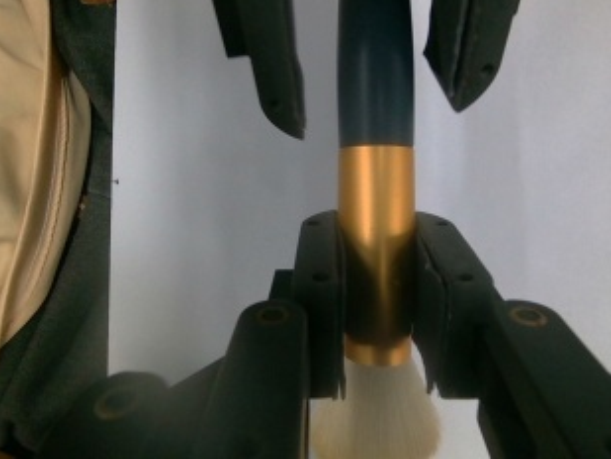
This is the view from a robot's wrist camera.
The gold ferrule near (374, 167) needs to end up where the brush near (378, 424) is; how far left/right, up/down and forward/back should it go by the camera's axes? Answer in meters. Right 0.001 m; down 0.045 m; back 0.000 m.
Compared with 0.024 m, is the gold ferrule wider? No.
